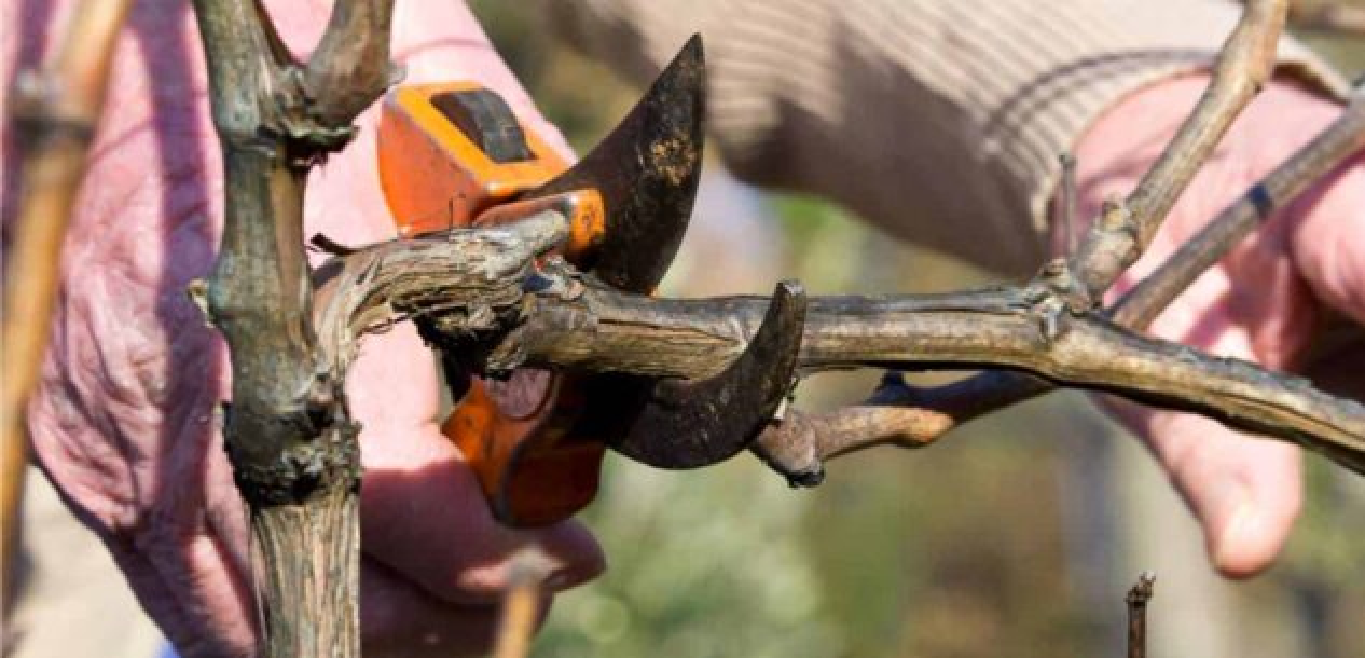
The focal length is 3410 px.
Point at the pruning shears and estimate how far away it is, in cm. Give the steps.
Pixel: (613, 249)
Edge pixels: (488, 89), (652, 464)
Size in pixels = √((652 - 488)² + (464 - 89)²) = 409 px
Physical size ≈ 7.1 cm
Depth = focal length · physical size / size in pixels = 3410 · 7.1 / 409 = 59.2 cm
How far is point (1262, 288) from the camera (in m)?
0.820
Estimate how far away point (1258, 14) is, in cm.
70.7
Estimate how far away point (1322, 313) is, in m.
0.827
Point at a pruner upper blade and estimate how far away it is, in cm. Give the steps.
Pixel: (645, 177)
Edge pixels: (609, 283), (695, 35)
Size in pixels = √((695 - 609)² + (283 - 35)²) = 262 px
Physical size ≈ 4.3 cm
Depth = focal length · physical size / size in pixels = 3410 · 4.3 / 262 = 56.0 cm
